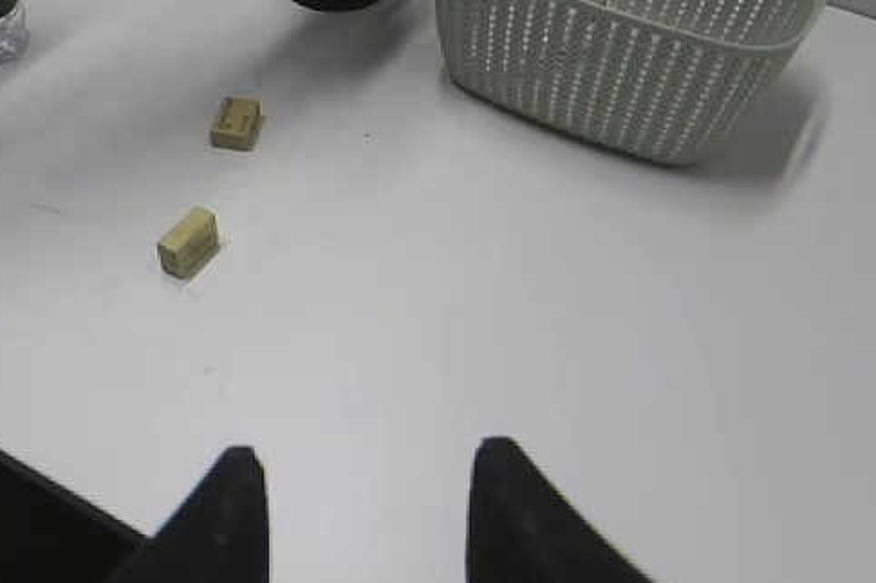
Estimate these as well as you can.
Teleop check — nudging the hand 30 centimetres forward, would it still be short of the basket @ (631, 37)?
yes
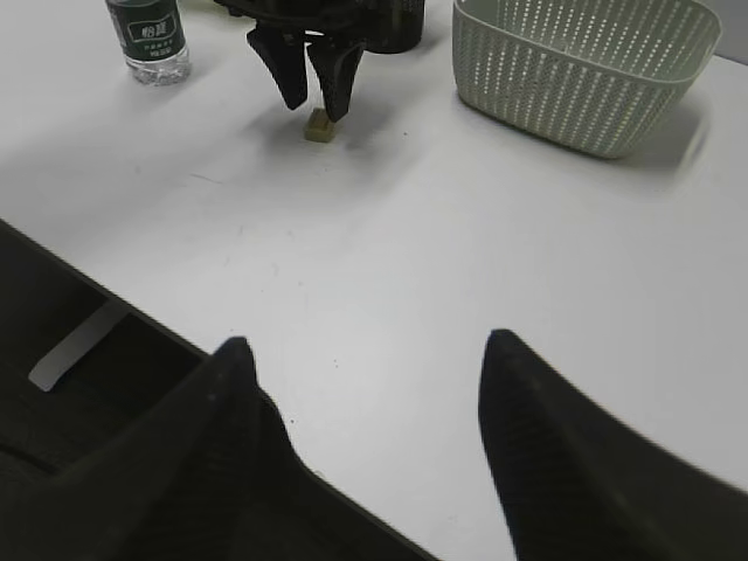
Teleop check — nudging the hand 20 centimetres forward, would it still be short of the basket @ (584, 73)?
yes
